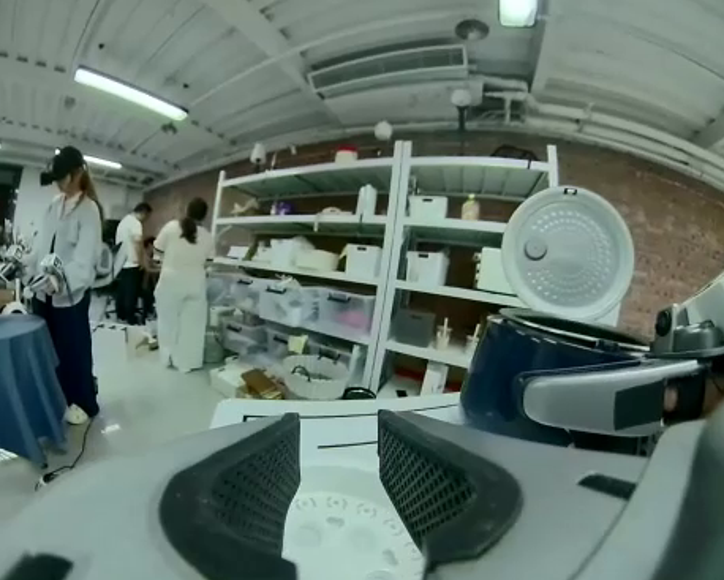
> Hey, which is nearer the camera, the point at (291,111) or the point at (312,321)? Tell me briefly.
Should be the point at (312,321).
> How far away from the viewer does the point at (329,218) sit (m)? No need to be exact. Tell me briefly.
Around 1.7 meters.
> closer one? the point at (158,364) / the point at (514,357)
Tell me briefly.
Pretty sure it's the point at (514,357).
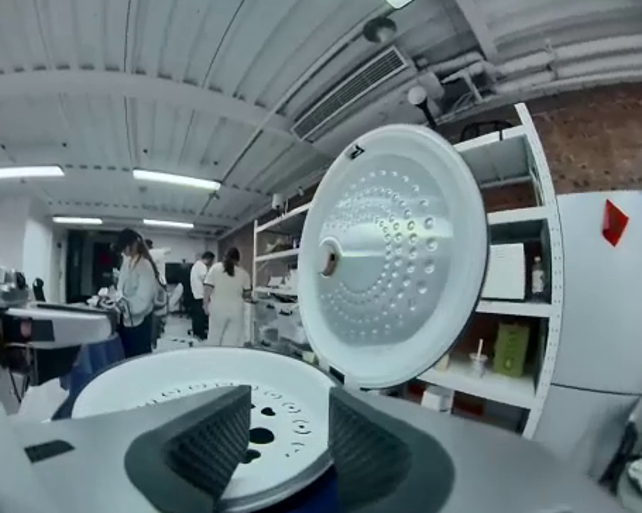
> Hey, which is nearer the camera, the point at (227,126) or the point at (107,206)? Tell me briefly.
Should be the point at (227,126).
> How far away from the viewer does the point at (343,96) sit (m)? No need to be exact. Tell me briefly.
Around 1.6 meters.
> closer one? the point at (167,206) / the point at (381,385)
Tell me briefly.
Pretty sure it's the point at (381,385).
